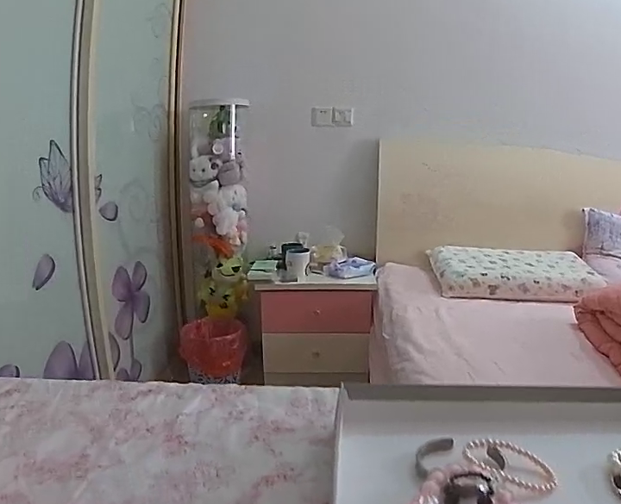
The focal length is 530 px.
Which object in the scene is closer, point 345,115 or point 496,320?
point 496,320

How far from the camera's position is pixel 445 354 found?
137.4 cm

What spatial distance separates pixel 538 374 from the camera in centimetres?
124.1

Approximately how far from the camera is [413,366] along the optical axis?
132.5 cm

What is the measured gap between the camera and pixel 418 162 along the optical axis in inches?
88.39

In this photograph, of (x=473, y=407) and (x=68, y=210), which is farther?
(x=68, y=210)

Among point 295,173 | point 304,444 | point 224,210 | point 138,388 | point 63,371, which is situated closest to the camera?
point 304,444

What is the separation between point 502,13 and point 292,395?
7.466 ft

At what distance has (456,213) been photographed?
7.402 ft

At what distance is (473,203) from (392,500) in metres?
2.07

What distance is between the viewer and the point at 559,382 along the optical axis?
3.949 feet

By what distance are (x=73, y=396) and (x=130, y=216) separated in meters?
1.48

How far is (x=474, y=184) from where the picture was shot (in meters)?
2.23

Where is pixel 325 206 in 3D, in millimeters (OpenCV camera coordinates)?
(64, -205, 2369)

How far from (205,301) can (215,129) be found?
729 millimetres

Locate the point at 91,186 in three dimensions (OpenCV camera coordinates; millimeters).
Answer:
(-663, -223, 1518)

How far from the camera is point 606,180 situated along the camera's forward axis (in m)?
2.19

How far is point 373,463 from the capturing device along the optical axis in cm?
36.4

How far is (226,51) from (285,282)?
1100mm

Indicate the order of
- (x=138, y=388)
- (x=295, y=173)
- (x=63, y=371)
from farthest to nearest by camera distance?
(x=295, y=173) → (x=63, y=371) → (x=138, y=388)

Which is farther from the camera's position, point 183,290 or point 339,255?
point 183,290

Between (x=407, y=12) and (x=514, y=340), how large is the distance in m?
1.55

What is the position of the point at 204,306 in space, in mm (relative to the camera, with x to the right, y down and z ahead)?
(-460, 223, 2273)
